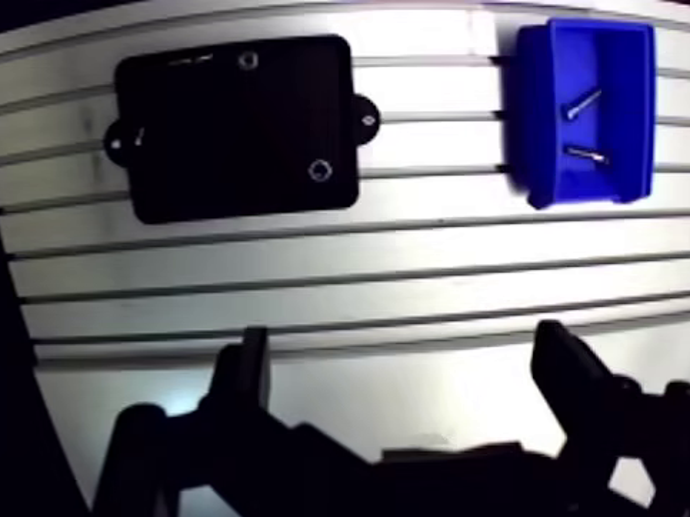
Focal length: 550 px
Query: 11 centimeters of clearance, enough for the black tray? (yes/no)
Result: No
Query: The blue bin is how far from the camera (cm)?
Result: It's 42.2 centimeters away.
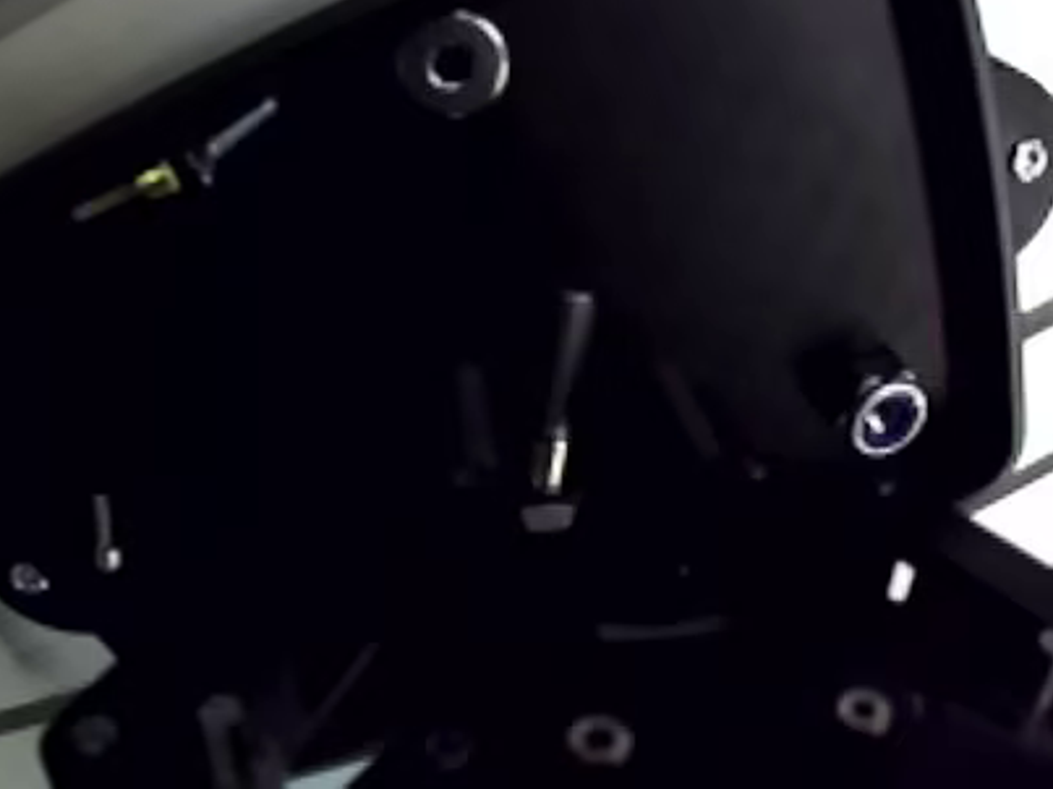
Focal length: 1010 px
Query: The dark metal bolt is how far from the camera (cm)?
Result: It's 18.0 centimeters away.
